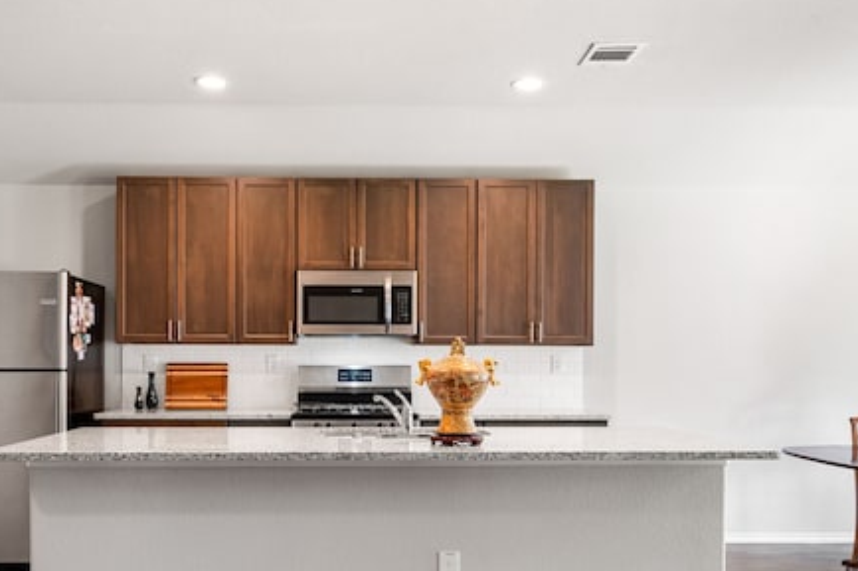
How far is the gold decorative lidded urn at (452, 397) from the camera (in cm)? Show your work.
Edge pixels: (457, 337), (457, 445)
Real size ≈ 36.8 cm
Apparent size = 445 - 337 = 108 px
Focal length ≈ 850 px
Distance = focal length * real size / apparent size = 850 * 36.8 / 108 = 289.6 cm
